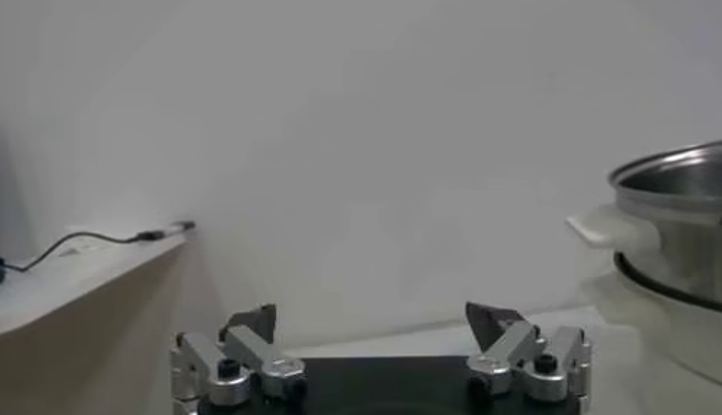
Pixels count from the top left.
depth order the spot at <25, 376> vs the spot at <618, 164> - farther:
the spot at <25, 376>
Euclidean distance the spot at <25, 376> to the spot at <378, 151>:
69.8 cm
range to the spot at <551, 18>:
62.2 cm
